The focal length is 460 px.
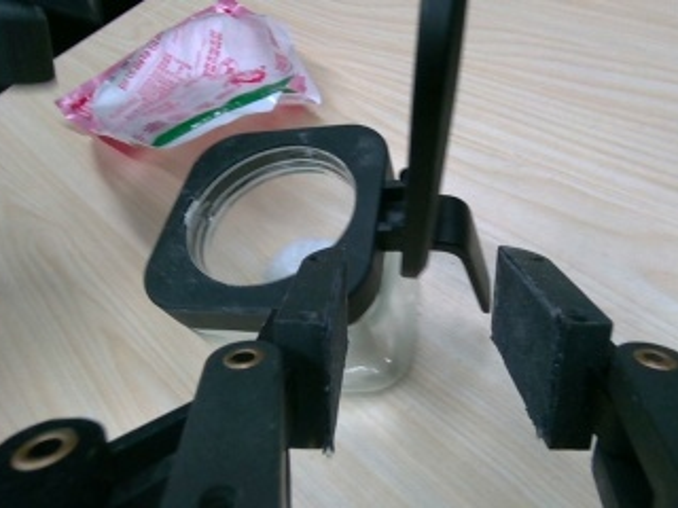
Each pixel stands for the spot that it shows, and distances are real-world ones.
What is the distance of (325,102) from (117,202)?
5.81 inches

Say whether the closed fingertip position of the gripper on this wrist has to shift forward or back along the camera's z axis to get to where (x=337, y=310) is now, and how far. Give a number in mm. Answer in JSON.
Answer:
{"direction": "back", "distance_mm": 30}

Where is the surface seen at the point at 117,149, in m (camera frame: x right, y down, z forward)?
(-0.154, -0.074, 0.339)

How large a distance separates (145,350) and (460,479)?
16.1cm

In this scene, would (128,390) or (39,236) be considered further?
(39,236)

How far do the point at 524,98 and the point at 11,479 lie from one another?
0.278 m

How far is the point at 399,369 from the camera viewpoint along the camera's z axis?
0.184 meters

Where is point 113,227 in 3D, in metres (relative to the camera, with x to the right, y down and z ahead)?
(-0.136, -0.016, 0.294)

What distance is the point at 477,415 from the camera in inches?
6.85

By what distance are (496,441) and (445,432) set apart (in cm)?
1.9

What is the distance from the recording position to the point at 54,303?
0.889 feet

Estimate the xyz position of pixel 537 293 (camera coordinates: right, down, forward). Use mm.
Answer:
(36, 7, 80)

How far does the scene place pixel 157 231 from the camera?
0.281m

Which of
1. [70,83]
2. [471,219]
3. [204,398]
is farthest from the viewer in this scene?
[70,83]

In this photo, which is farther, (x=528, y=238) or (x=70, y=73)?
(x=70, y=73)

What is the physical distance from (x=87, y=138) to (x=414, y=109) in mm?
358

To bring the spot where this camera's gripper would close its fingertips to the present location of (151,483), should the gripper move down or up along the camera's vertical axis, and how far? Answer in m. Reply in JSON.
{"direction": "down", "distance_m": 0.024}

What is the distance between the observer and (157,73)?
31.9cm

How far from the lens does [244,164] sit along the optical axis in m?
0.170

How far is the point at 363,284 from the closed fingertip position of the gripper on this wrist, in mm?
20

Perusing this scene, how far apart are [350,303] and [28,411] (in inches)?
7.77

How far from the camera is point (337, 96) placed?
1.007ft

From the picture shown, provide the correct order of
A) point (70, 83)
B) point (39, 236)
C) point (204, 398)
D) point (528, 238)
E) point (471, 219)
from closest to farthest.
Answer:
point (204, 398)
point (471, 219)
point (528, 238)
point (39, 236)
point (70, 83)

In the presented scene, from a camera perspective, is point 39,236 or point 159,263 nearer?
point 159,263

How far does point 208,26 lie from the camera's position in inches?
11.56

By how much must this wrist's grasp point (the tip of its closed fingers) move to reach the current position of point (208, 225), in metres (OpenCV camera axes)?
(-0.065, -0.017, 0.056)

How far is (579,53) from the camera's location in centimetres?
27.0
